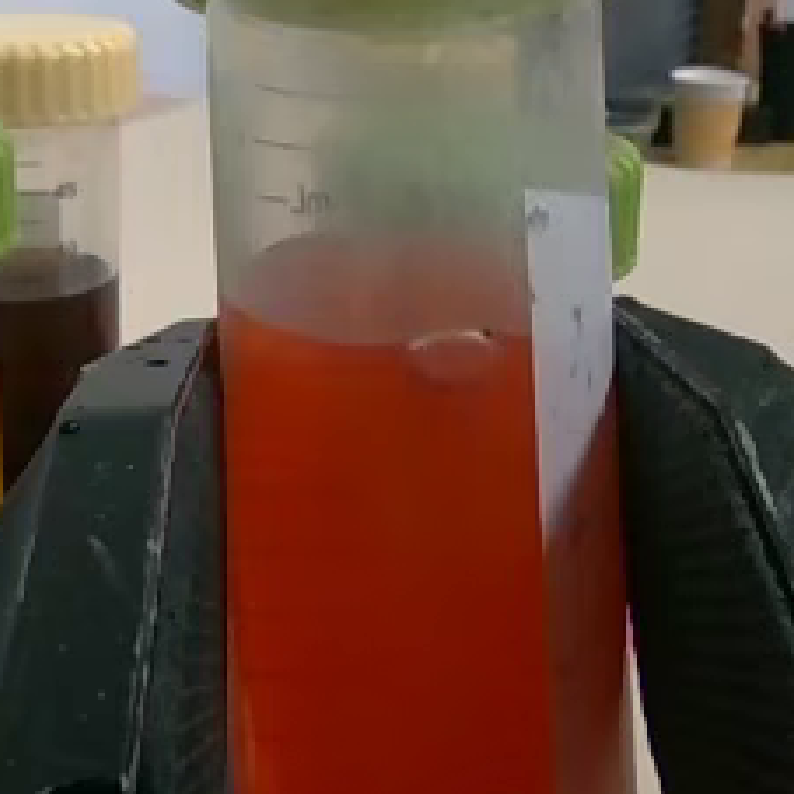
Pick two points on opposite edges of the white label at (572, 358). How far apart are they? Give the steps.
Actual span ≈ 1.7 cm
Edges: (565, 192), (577, 468)
Span in the image = √((577 − 565)² + (468 − 192)²) = 276 px
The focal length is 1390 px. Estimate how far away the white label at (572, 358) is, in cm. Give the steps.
Depth = focal length × actual span / span in the image = 1390 × 1.7 / 276 = 8.6 cm
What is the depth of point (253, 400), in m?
0.089
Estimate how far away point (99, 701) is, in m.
0.061
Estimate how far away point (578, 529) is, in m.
0.085
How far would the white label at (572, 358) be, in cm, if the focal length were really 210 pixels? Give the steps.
Depth = focal length × actual span / span in the image = 210 × 1.7 / 276 = 1.3 cm
